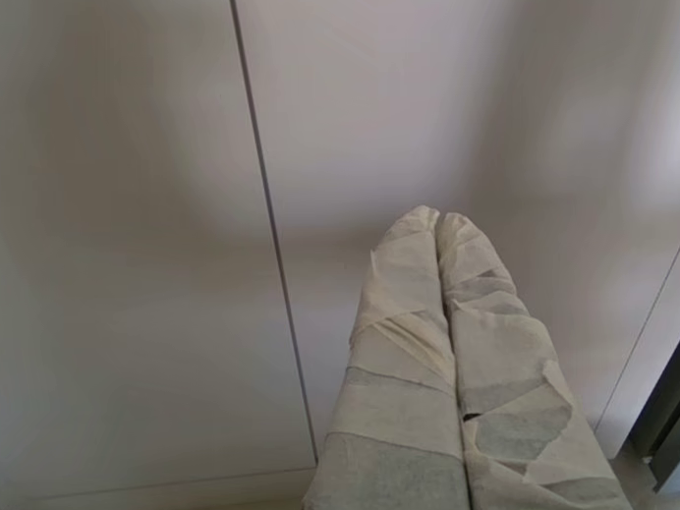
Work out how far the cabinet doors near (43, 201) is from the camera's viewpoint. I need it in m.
0.59 m, roughly.
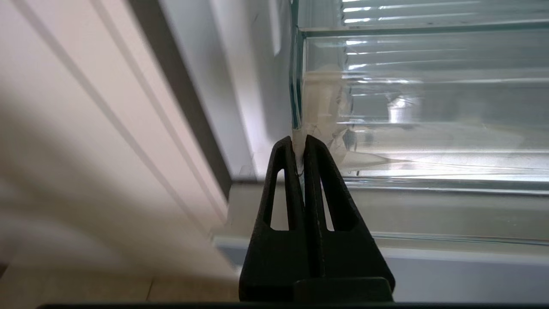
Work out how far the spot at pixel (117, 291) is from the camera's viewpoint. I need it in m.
0.97 m, roughly.
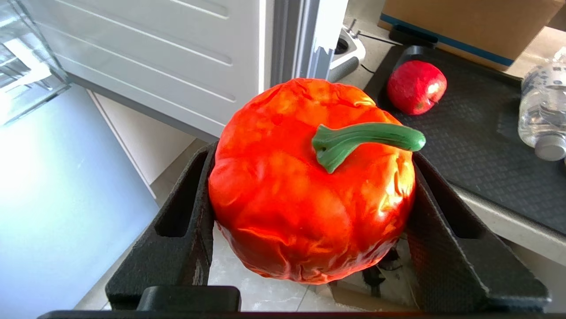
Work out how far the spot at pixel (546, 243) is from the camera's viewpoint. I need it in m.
0.36 m, roughly.
